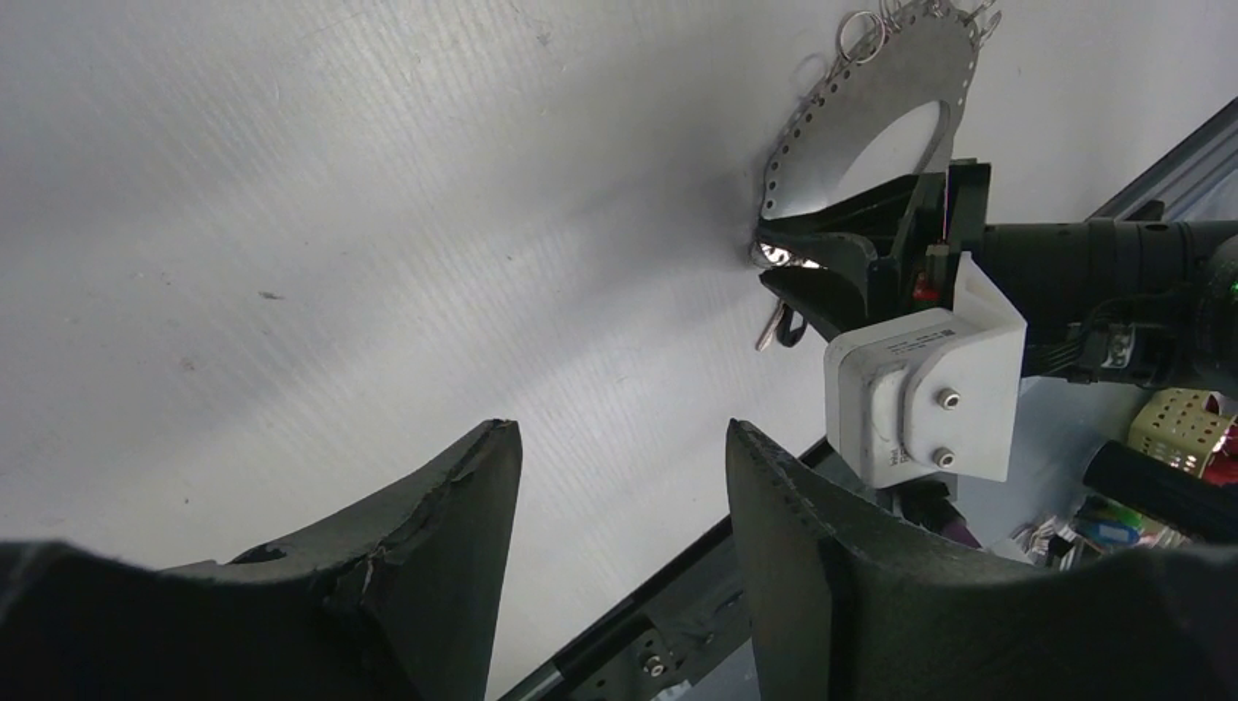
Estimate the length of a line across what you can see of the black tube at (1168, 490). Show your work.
Actual span ≈ 6.6 cm
Endpoints: (1156, 519), (1178, 470)
Span in the image = √((1178 - 1156)² + (519 - 470)²) = 54 px
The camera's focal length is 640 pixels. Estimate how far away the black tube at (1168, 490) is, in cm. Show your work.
Depth = focal length · actual span / span in the image = 640 · 6.6 / 54 = 78.2 cm
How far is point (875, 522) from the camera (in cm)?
8.7
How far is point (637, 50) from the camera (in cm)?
25.7
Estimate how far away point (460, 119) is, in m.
0.232
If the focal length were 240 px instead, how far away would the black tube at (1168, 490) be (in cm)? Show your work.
Depth = focal length · actual span / span in the image = 240 · 6.6 / 54 = 29.3 cm
